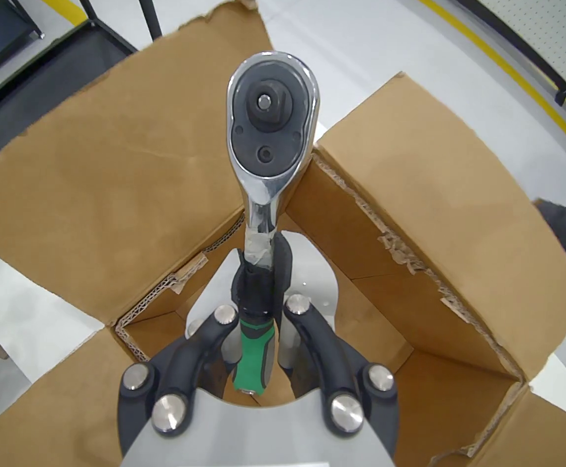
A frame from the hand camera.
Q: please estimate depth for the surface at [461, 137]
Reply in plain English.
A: Seen from the camera, the surface at [461, 137] lies at a depth of 0.241 m.
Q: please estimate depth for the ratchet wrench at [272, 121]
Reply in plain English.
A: Seen from the camera, the ratchet wrench at [272, 121] lies at a depth of 0.078 m.
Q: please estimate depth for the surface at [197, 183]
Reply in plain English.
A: Seen from the camera, the surface at [197, 183] lies at a depth of 0.185 m.
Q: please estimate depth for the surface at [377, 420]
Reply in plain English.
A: Seen from the camera, the surface at [377, 420] lies at a depth of 0.062 m.
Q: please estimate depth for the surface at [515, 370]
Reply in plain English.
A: Seen from the camera, the surface at [515, 370] lies at a depth of 0.209 m.
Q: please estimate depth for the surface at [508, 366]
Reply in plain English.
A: Seen from the camera, the surface at [508, 366] lies at a depth of 0.211 m.
